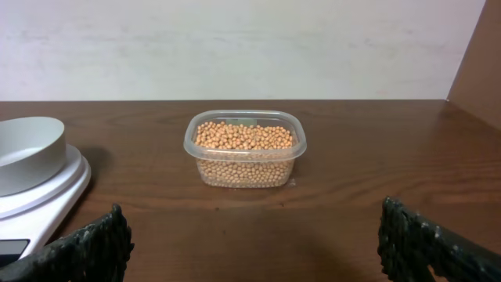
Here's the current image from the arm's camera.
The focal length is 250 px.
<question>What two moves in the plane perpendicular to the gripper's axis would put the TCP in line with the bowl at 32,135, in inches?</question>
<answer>To line the gripper up with the bowl at 32,135 in its own frame, it should move 11.0 inches to the left and 2.3 inches down.</answer>
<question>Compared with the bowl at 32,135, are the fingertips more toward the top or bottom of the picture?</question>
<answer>The fingertips are nearer the bottom of the picture than the bowl at 32,135.</answer>
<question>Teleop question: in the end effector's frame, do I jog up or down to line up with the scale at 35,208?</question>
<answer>To aim directly at the scale at 35,208, the end effector must shift, in its own frame, down.</answer>
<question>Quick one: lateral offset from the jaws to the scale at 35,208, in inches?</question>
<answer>Compared with the fingertips, the scale at 35,208 sits off to the side by 9.2 inches to the left.</answer>
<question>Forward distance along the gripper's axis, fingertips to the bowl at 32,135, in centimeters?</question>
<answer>The bowl at 32,135 lies ahead of the gripper tips, along the gripper axis, by 22.3 centimeters.</answer>
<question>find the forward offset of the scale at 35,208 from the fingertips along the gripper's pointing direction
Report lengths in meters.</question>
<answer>To be level with the scale at 35,208, the gripper must still advance 0.147 meters.</answer>
